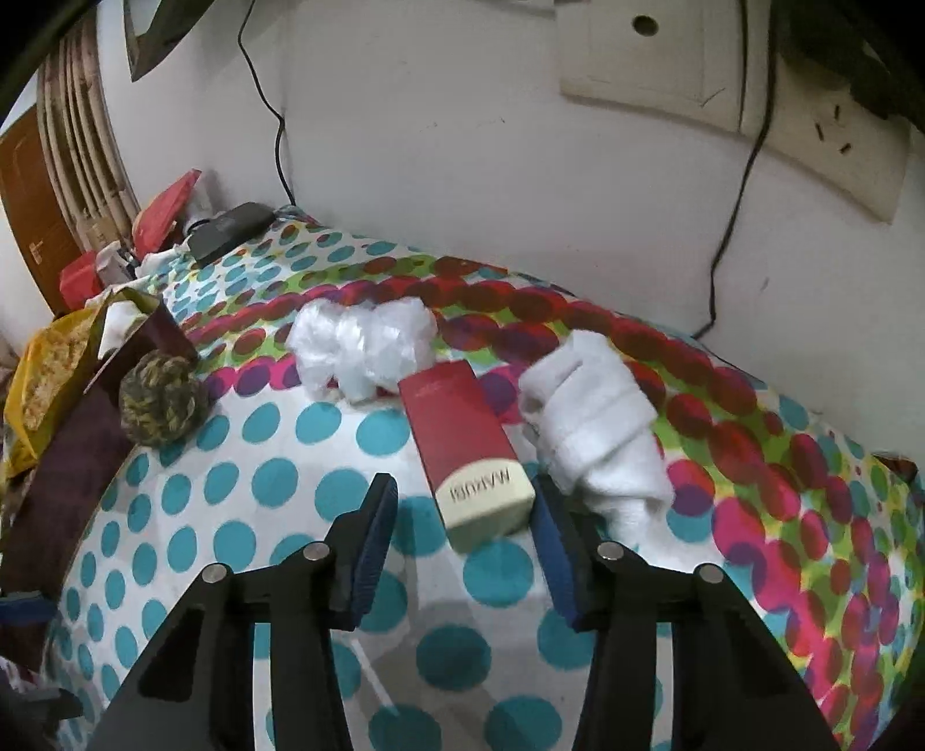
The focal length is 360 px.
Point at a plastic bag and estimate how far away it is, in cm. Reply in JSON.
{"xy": [367, 348], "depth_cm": 14.0}
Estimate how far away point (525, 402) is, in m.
0.114
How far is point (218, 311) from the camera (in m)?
0.238
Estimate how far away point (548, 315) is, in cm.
18.8
